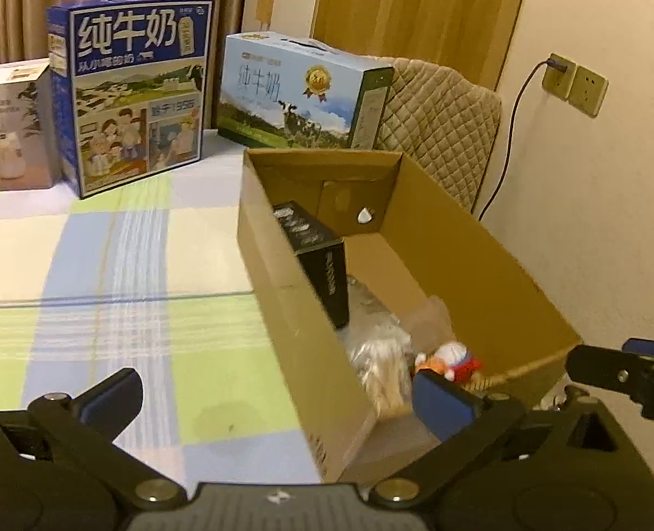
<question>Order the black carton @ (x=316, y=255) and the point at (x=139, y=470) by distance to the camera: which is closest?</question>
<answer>point at (x=139, y=470)</answer>
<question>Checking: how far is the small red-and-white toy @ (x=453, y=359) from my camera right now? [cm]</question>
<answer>36.8</answer>
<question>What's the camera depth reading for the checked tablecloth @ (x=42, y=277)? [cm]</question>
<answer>39.1</answer>
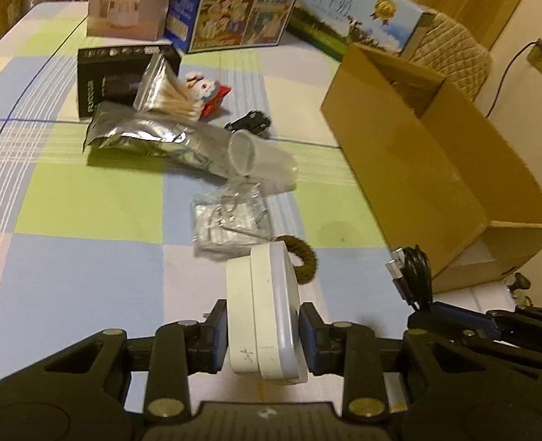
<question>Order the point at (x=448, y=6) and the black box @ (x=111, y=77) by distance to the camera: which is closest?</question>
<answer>black box @ (x=111, y=77)</answer>
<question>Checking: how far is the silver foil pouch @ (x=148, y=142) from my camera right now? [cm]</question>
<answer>32.1</answer>
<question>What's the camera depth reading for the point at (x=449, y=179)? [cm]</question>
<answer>29.1</answer>
